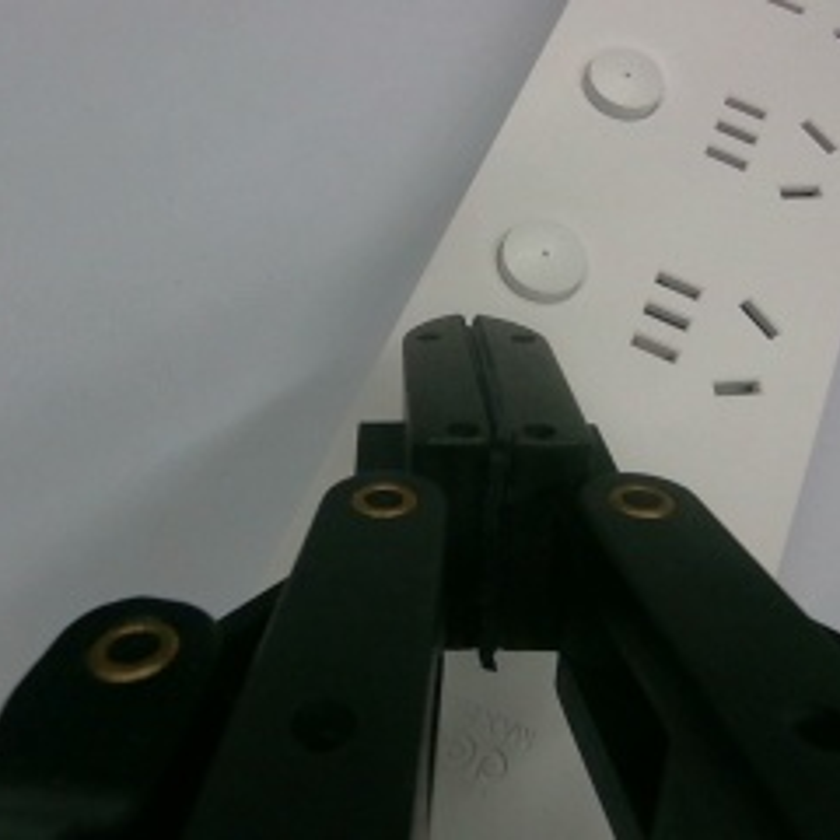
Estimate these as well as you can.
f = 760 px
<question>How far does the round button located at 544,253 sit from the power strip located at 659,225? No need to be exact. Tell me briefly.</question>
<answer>Best guess: 2 cm.</answer>
